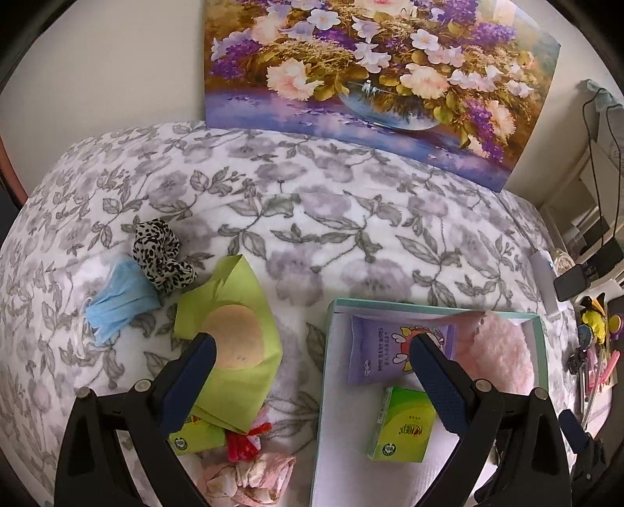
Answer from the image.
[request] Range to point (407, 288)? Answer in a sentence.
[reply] Judging by eye, point (407, 288) is 9.4 inches from the camera.
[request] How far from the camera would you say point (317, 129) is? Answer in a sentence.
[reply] Point (317, 129) lies at roughly 13.9 inches from the camera.
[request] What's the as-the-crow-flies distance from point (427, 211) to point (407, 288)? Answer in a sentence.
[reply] Point (407, 288) lies at a distance from point (427, 211) of about 5.2 inches.
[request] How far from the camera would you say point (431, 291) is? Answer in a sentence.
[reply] Judging by eye, point (431, 291) is 9.5 inches from the camera.
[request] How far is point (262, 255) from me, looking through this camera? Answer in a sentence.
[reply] Point (262, 255) has a depth from the camera of 9.4 inches.
